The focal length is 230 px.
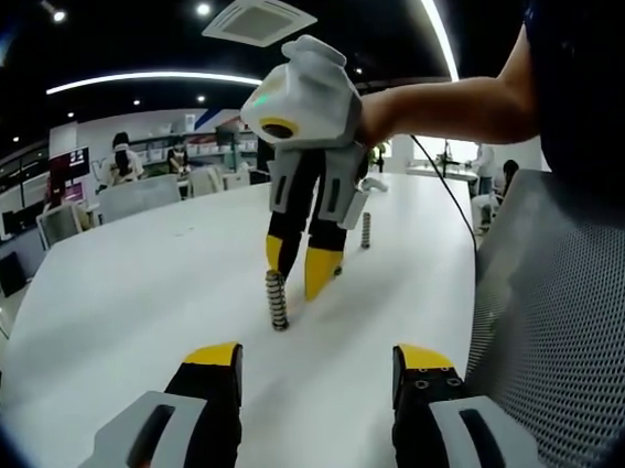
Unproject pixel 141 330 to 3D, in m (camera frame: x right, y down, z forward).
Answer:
(-0.185, 0.102, 0.184)

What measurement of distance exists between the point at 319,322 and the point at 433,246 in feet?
0.878

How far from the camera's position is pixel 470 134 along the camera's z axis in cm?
20.5

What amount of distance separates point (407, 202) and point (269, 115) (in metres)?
0.692

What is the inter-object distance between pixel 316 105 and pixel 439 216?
542 mm

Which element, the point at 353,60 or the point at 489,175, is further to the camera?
the point at 353,60

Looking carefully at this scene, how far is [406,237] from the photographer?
1.373 feet

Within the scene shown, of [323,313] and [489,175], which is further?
[489,175]

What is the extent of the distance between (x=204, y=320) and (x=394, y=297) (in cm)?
20.6

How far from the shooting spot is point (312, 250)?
18.4cm

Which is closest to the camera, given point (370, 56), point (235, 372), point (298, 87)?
point (235, 372)

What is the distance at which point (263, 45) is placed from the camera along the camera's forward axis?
7.584 feet

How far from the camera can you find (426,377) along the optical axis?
71mm

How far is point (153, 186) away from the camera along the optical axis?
1073 millimetres

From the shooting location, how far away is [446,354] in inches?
6.01

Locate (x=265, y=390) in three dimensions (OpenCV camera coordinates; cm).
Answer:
(-3.5, 11.1, 13.7)

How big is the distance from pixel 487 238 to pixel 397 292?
0.222 m

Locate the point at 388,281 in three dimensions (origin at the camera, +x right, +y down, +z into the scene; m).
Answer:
(0.094, 0.059, 0.273)

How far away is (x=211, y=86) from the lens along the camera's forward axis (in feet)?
12.830

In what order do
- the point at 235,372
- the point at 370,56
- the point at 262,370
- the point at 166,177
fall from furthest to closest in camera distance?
the point at 370,56
the point at 166,177
the point at 262,370
the point at 235,372

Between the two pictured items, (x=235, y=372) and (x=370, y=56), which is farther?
(x=370, y=56)

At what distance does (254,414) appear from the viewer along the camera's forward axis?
116 millimetres

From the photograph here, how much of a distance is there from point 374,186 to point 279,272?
887 mm
